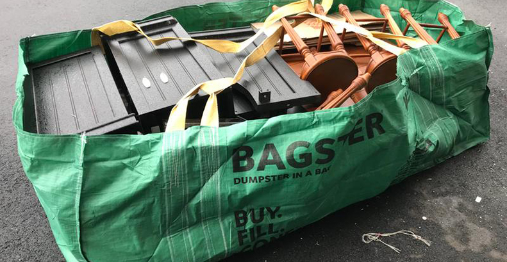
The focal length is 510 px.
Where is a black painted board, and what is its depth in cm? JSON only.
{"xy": [163, 71], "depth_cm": 289.3}
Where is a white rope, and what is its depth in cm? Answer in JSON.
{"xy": [379, 235], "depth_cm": 300.3}
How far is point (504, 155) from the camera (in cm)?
354.5
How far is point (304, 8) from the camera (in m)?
3.49
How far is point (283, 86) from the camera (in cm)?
290.2
